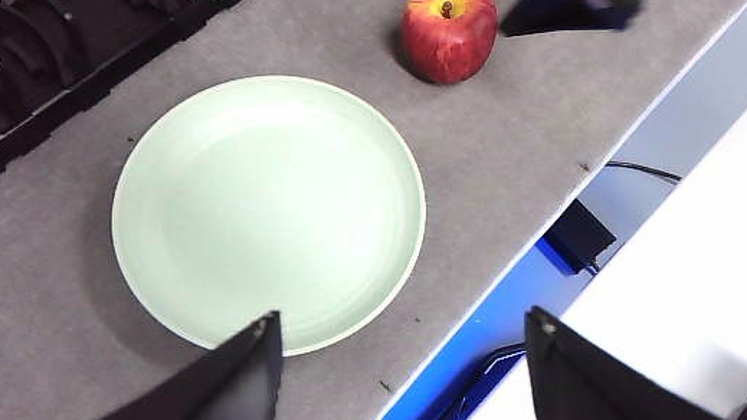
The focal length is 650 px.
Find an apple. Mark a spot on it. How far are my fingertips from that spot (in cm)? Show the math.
Where the fingertips would meet: pixel (404, 331), depth ≈ 13.3 cm
Apple: pixel (449, 15), depth ≈ 47.0 cm
Ahead = object depth − fingertip depth = 47.0 − 13.3 = 33.7 cm
Right of the fingertips ≈ 3.2 cm
Down from the fingertips ≈ -15.9 cm
Distance = √(ahead² + right² + down²) = √(33.7² + 3.2² + (-15.9)²) = 37.4 cm
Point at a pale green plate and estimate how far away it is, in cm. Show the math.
Position in the image: (271, 194)
Edges: (113, 199), (423, 228)
Apparent span = √((423 − 113)² + (228 − 199)²) = 311 px
Real span ≈ 20.0 cm
Distance = focal length × real span ÷ apparent span = 650 × 20.0 ÷ 311 = 41.8 cm
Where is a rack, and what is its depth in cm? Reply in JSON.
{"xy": [51, 33], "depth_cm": 46.4}
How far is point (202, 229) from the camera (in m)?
0.44
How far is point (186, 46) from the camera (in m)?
0.50
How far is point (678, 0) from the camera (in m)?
0.57
